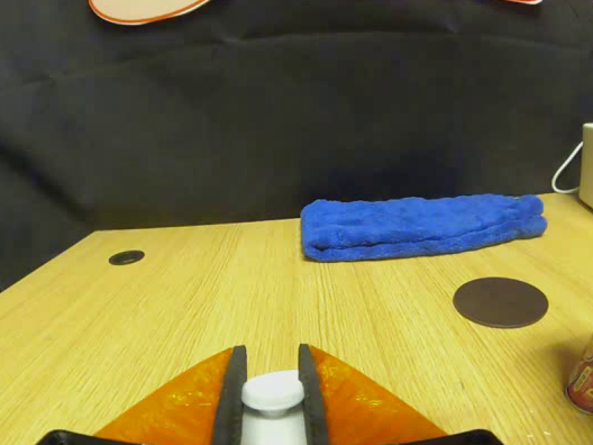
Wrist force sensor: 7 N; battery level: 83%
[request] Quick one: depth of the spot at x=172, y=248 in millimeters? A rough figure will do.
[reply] 534
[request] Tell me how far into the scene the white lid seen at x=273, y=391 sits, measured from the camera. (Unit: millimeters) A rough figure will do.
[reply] 120
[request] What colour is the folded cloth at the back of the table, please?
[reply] Blue
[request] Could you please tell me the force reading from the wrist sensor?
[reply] 7 N
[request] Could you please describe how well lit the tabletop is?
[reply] The tabletop is brightly and fairly evenly lit.
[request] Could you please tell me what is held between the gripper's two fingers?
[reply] A white-topped object
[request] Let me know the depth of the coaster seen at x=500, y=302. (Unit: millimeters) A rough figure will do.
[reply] 294
